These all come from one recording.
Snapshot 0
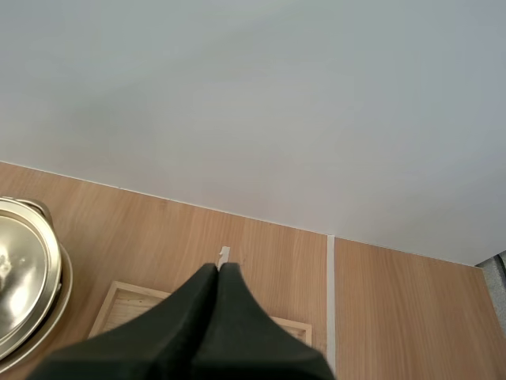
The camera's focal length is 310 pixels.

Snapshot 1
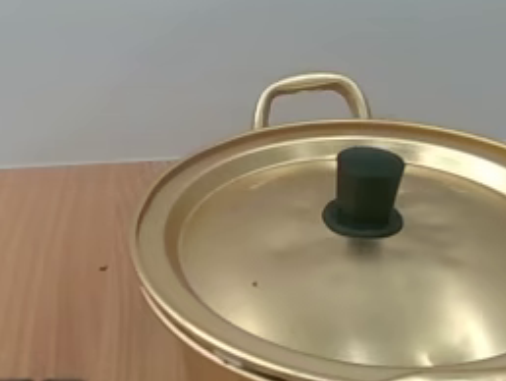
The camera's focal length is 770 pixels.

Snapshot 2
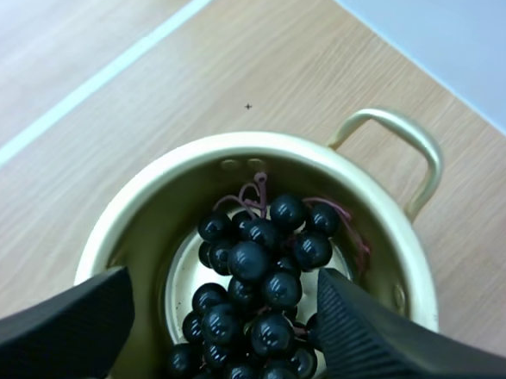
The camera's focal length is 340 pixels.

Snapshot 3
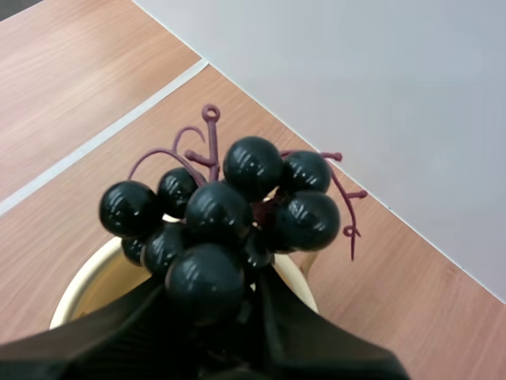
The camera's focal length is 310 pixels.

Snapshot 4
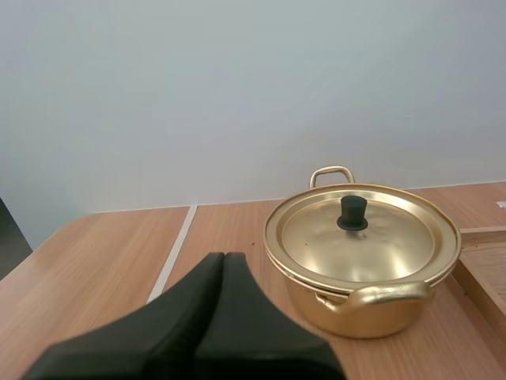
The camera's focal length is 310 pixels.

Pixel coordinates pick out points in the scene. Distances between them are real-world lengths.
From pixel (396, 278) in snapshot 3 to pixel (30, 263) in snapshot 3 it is 32.3 cm.
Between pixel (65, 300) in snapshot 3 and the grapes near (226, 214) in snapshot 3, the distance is 15.7 cm.
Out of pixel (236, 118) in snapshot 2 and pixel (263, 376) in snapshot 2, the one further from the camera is pixel (236, 118) in snapshot 2.
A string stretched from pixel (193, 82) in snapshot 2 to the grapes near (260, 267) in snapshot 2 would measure 17.4 cm.
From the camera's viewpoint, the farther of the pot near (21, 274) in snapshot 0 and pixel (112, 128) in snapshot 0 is pixel (112, 128) in snapshot 0.
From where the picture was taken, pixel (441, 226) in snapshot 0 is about 43.9 cm away.
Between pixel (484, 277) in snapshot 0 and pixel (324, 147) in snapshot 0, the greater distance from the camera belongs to pixel (484, 277) in snapshot 0.
